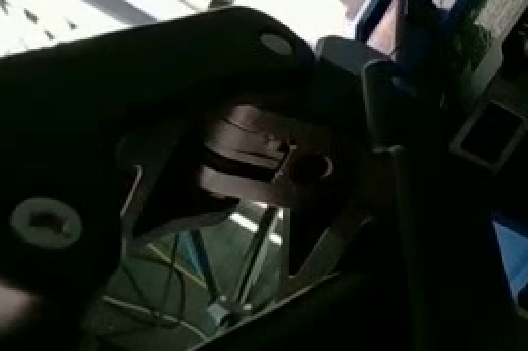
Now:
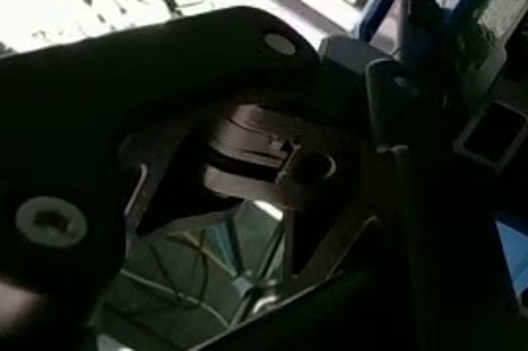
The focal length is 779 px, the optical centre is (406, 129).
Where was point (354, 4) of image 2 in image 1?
hidden
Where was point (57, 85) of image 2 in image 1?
on the gripper
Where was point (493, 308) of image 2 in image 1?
on the gripper
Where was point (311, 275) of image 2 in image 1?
on the gripper
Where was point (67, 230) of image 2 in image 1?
on the gripper
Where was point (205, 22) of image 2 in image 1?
on the gripper
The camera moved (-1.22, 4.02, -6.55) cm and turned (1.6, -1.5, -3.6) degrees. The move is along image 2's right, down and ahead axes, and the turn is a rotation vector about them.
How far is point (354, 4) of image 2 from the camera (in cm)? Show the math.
Match in image 1: hidden, so can't triangulate
Estimated depth ~ 40.1 cm
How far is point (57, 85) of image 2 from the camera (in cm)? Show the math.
Match in image 1: it moves with the camera, so can't triangulate
Estimated depth ~ 8.6 cm
